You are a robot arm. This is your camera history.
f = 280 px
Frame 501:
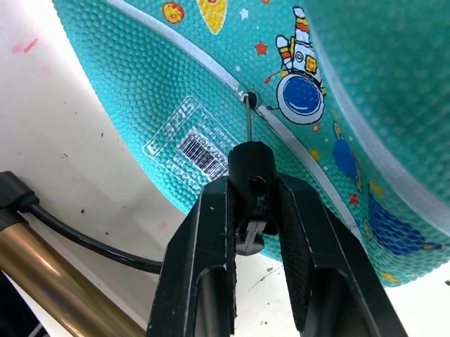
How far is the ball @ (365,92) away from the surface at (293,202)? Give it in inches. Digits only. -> 1.4
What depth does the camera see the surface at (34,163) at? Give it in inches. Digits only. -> 8.4
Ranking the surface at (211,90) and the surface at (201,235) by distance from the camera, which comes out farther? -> surface at (211,90)
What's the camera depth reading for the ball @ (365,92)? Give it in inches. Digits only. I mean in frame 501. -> 2.2
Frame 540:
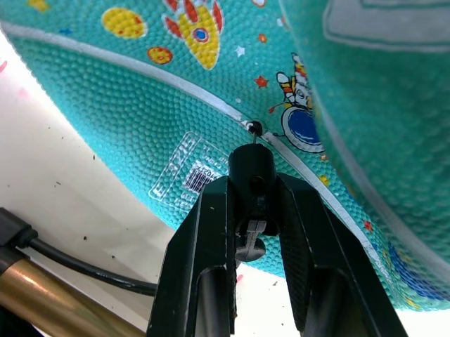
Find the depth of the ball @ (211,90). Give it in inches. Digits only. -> 4.0
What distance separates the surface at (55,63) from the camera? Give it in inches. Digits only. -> 3.4
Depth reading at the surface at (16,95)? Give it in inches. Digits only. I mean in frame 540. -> 7.8
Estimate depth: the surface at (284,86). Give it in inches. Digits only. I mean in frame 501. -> 4.0
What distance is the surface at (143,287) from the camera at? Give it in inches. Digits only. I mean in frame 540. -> 7.6
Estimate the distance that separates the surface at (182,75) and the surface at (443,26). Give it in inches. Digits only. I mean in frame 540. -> 3.0
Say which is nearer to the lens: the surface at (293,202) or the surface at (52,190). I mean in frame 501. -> surface at (293,202)
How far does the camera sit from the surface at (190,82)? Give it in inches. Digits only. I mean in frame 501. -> 4.7
